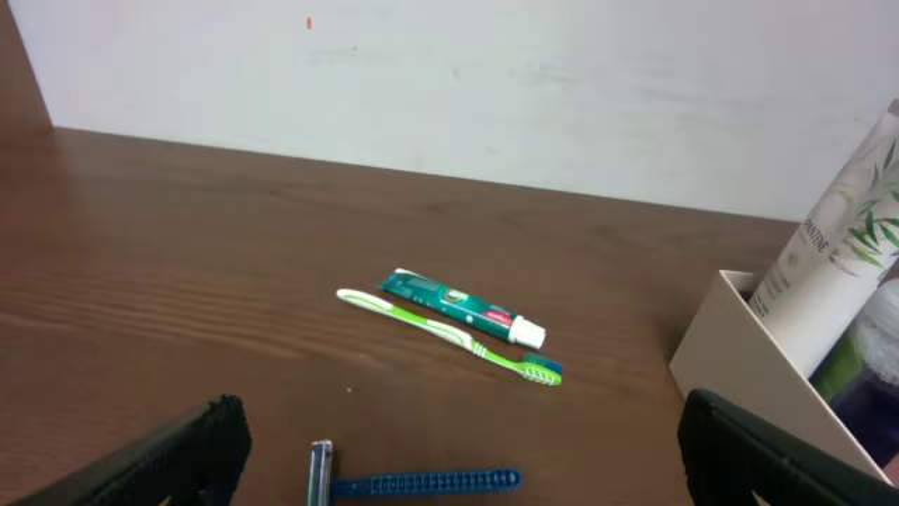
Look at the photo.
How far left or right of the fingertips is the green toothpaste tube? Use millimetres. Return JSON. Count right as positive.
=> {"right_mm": 15}
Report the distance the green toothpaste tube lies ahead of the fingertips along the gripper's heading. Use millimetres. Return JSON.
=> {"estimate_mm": 229}
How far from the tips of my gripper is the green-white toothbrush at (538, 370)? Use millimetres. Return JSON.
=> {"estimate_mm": 241}
